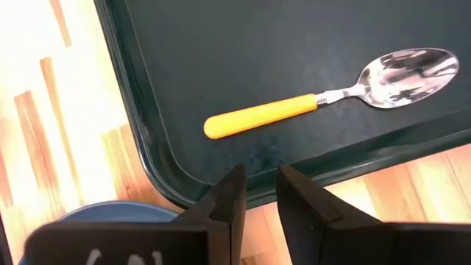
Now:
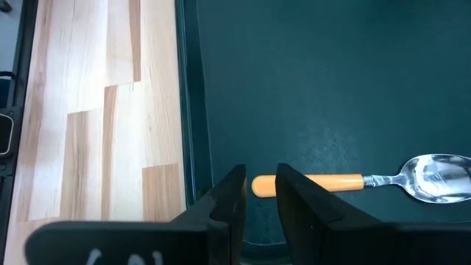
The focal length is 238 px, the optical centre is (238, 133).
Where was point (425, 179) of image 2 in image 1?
[383, 83]
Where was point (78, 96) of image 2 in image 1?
[16, 76]
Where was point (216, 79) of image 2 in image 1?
[147, 23]
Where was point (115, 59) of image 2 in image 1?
[39, 27]
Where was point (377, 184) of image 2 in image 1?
[332, 100]
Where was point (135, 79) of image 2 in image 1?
[66, 45]
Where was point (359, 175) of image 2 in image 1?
[312, 95]
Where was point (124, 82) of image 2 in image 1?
[56, 52]
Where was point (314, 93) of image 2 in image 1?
[254, 13]
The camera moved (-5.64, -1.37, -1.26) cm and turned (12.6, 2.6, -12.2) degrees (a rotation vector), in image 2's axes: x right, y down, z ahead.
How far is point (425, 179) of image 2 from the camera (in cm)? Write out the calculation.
In image 1: (383, 83)
Lens distortion: small
With the camera's turn undone = (383, 83) rotated by (-12.6, -2.6, 12.2) degrees = (369, 166)
Disparity in x = 369 - 425 = -56 px
Pixels from centre = 369 - 238 = 131 px
Depth = (focal length × move right - pixels from centre × move ahead) / disparity = (238 × (-5.64) - 131 × (-1.26)) / (-56) = (-1342.32 - (-165.06)) / (-56) = -1177.26 / (-56) = 21.0 cm
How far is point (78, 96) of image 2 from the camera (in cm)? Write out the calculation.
In image 1: (16, 76)
Lens distortion: small
With the camera's turn undone = (16, 76) rotated by (-12.6, -2.6, 12.2) degrees = (18, 82)
Disparity in x = 18 - 78 = -60 px
Pixels from centre = 18 - 238 = -220 px
Depth = (focal length × move right - pixels from centre × move ahead) / disparity = (238 × (-5.64) - (-220) × (-1.26)) / (-60) = (-1342.32 - 277.2) / (-60) = -1619.52 / (-60) = 27.0 cm
